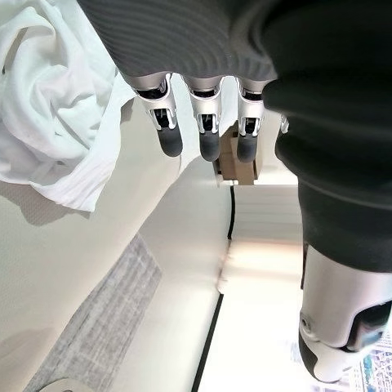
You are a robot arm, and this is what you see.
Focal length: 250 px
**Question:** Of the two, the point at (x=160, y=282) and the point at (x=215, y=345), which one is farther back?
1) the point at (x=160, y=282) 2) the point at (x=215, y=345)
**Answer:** 2) the point at (x=215, y=345)

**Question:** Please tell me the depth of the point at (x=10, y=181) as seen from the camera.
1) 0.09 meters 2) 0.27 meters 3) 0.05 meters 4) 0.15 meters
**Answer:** 2) 0.27 meters

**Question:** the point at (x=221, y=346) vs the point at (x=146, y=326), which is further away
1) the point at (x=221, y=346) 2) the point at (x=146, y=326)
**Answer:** 1) the point at (x=221, y=346)

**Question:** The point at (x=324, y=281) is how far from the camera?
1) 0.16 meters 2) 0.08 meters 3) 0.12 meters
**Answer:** 2) 0.08 meters

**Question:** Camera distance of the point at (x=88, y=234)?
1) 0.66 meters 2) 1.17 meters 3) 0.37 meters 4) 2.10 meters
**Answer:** 3) 0.37 meters

